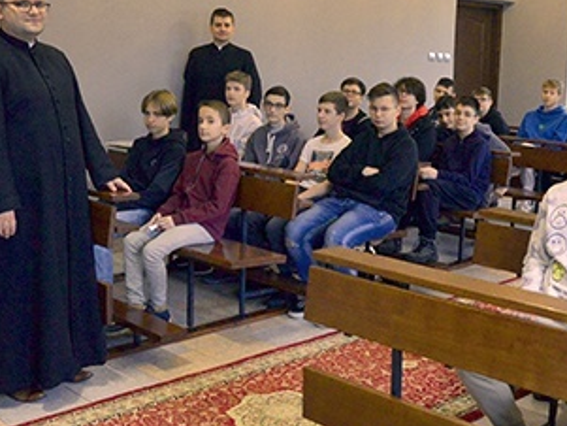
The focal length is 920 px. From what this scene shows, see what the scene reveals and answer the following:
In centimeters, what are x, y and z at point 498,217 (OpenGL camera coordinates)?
(80, -2, -337)

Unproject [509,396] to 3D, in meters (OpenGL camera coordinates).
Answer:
(0.64, -0.52, -2.56)

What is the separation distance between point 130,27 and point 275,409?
3699mm

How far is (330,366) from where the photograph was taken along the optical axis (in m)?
3.86

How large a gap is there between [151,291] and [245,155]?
69.0 inches

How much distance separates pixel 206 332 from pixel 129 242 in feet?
1.78

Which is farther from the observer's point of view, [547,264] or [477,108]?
[477,108]

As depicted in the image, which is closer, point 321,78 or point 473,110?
point 473,110

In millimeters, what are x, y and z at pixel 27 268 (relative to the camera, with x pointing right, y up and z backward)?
(-903, -196, -3357)

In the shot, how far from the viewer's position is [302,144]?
18.3 ft

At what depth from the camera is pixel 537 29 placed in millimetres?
9560

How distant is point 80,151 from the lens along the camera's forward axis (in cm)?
347

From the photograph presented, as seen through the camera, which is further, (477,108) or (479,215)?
(477,108)

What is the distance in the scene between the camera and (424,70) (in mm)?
8678

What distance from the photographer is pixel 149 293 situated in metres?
4.17

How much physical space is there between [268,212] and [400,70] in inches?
173

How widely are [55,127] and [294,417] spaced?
1.35 metres

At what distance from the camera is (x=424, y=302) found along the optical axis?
2423mm

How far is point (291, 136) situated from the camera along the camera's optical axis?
5.55 m

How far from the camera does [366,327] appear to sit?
2572 mm

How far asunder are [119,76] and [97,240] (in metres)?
2.91

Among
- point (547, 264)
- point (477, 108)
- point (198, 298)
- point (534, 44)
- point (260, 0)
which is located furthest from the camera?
point (534, 44)

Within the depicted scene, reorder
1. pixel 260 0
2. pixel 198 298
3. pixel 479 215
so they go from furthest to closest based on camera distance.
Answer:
pixel 260 0, pixel 198 298, pixel 479 215
